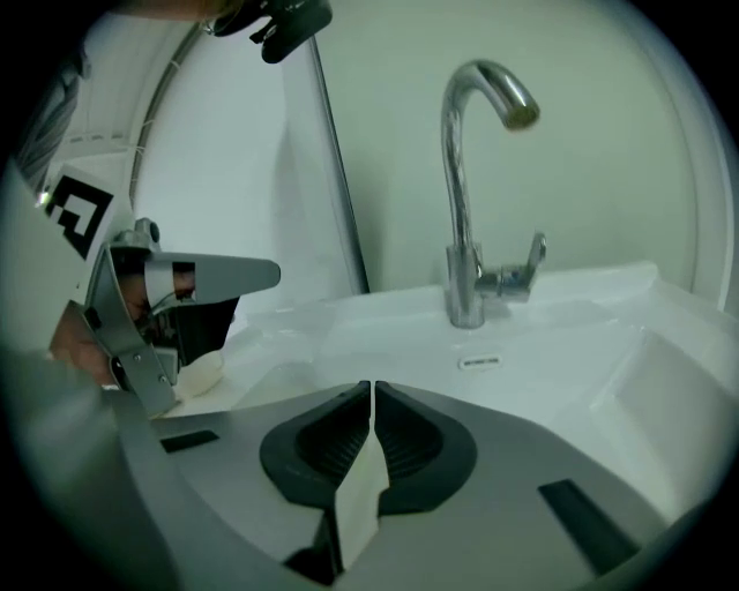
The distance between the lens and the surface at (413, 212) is 39.4 cm.
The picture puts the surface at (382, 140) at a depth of 35.5 cm.
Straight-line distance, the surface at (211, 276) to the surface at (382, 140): 47.9 cm.
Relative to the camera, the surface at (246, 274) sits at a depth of 11.4 cm.
